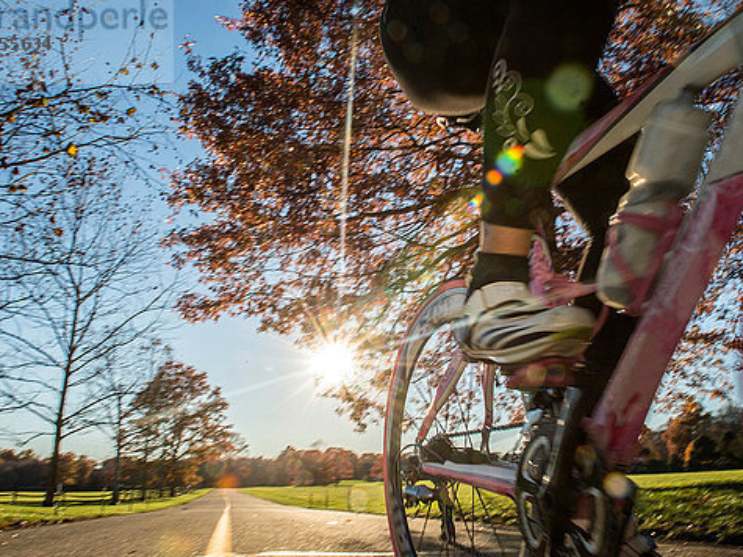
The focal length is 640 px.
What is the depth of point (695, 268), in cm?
59.9
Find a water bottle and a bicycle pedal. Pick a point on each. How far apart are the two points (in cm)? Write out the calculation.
Water bottle: pixel (651, 201), depth ≈ 62.0 cm
Bicycle pedal: pixel (543, 374), depth ≈ 74.2 cm
Gap across the image ≈ 20.1 cm
Depth gap = 74.2 - 62.0 = 12.2 cm
Straight-line distance = sqrt(gap across the image^2 + depth gap^2) = sqrt(20.1^2 + 12.2^2) = 23.5 cm
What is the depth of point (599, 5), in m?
0.81
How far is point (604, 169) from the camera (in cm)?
90.1
